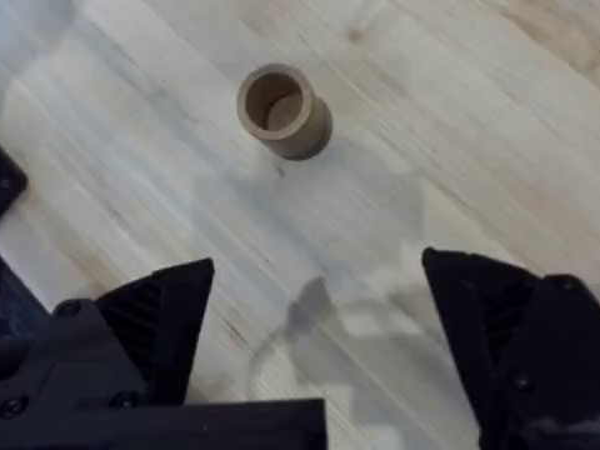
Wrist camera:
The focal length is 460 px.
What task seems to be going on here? The open gripper seems to be getting ready to pick something up.
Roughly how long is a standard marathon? A standard marathon is about 42.2 kilometres long.
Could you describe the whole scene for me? The camera looks down at a light wood-grain surface where a hollow, round brown container stands on its own. Two black gripper fingers reach in from the lower left and lower right, spread apart and holding nothing. Soft shadows fall across the wood, and some dark objects show at the left edge.
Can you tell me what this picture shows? A small brown cylindrical cup stands on a pale wooden surface, with black gripper fingers at the lower edges of the view.
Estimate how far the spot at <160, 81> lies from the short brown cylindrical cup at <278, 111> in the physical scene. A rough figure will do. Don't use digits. twelve centimetres
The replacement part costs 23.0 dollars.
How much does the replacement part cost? 23.0 dollars
